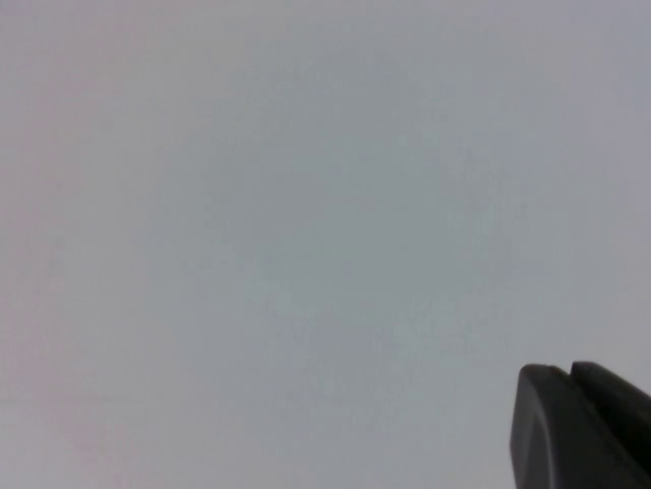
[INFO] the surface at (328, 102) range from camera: 40 centimetres
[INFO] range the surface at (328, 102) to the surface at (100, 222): 17 centimetres
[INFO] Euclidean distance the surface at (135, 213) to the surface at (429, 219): 19 centimetres
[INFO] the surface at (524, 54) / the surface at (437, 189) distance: 11 centimetres
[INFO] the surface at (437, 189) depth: 40 centimetres
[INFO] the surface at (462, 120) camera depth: 40 centimetres
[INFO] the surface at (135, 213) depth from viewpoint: 40 centimetres
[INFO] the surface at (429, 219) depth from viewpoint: 40 centimetres
